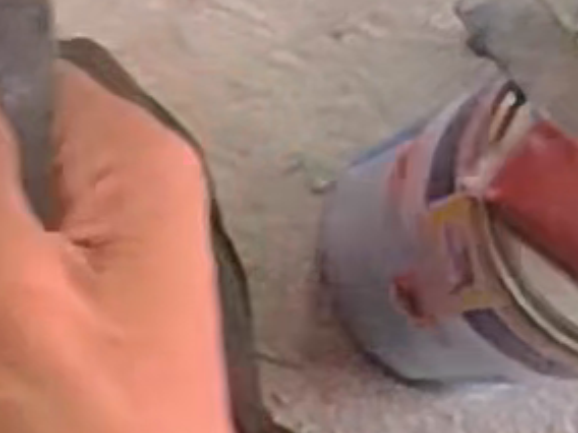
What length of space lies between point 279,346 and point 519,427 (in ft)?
0.53

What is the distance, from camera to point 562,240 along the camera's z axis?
2.026 ft

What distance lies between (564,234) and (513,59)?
0.09 meters

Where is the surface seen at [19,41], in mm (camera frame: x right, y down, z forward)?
(-59, -38, 287)

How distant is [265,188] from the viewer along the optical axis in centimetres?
82.9

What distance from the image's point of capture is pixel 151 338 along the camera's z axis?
0.859ft

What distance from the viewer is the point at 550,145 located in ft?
2.07

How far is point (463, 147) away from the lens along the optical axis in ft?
2.13

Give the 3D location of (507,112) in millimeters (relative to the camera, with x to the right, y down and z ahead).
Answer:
(99, -48, 638)

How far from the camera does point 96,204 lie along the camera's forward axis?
0.27 metres

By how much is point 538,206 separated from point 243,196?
0.815 ft

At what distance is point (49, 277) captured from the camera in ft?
0.82

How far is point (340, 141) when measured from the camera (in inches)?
33.28

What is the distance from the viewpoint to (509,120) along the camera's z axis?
63.8 centimetres

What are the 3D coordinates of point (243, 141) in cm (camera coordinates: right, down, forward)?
(-2.9, -4.6, 82.8)

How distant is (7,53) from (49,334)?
71 millimetres
